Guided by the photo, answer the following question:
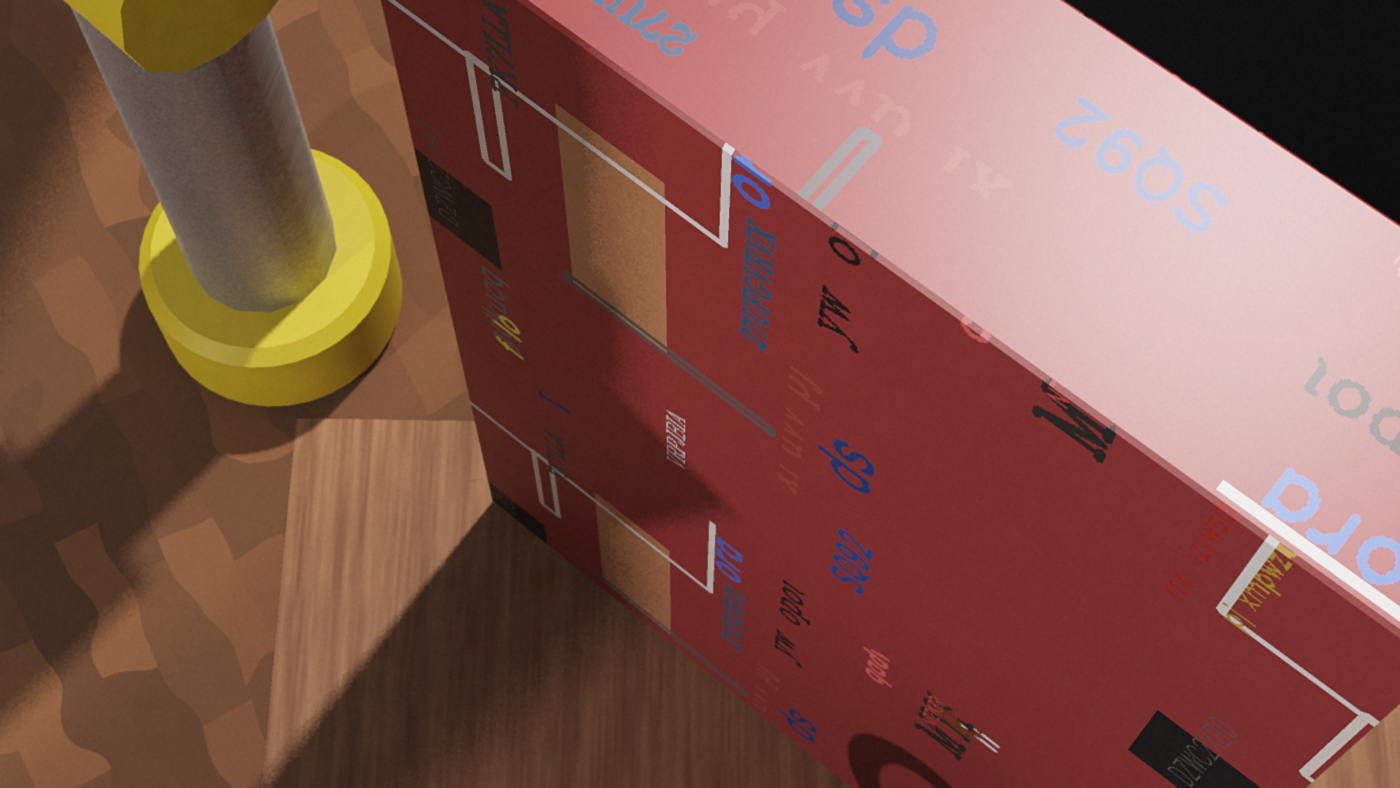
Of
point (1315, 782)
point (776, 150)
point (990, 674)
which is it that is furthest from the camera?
point (1315, 782)

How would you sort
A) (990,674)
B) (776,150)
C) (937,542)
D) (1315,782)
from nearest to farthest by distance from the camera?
(776,150) → (937,542) → (990,674) → (1315,782)

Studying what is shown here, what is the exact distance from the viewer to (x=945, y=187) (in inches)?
13.14

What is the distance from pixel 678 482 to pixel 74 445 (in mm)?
222

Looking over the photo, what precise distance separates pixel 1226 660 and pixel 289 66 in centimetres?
40.8

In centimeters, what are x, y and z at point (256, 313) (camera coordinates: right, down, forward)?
(-12.1, -2.2, 60.1)

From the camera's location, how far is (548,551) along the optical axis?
611 mm

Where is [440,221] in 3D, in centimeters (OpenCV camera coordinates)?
(-5.4, -3.6, 45.8)

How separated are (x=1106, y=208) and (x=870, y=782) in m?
0.267

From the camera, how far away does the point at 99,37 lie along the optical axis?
481 mm

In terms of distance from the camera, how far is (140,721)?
591mm

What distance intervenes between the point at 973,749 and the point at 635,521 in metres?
0.101

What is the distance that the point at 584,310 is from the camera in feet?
1.439

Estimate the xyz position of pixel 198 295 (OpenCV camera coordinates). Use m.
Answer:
(-0.138, -0.027, 0.603)

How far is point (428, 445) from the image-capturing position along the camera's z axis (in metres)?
0.623

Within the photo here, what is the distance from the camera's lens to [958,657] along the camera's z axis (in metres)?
0.443

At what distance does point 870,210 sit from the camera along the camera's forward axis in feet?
1.089

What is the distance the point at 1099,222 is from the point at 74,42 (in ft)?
1.426

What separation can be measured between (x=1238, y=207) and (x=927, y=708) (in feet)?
0.599

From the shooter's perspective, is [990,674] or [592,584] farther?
[592,584]

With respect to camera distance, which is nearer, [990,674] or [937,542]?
[937,542]

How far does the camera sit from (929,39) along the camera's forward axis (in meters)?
0.344
